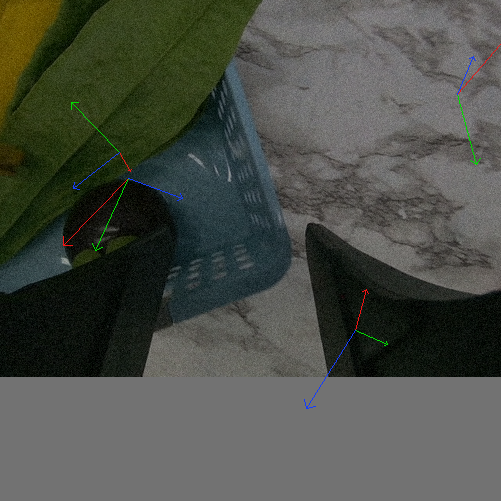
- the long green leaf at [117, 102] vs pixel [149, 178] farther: Pixel [149, 178].
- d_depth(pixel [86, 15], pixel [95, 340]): 82 mm.
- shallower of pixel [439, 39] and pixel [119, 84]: Pixel [119, 84].
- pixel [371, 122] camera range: 245 mm.
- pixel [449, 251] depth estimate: 249 mm.
